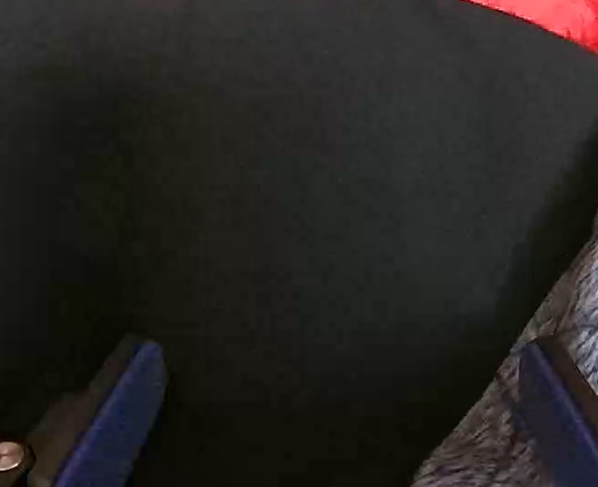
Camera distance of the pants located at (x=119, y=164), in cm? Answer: The depth is 12.4 centimeters.
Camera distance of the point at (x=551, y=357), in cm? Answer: The depth is 10.3 centimeters.
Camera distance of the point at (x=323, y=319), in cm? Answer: The depth is 12.4 centimeters.
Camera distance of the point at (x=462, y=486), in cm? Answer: The depth is 11.1 centimeters.
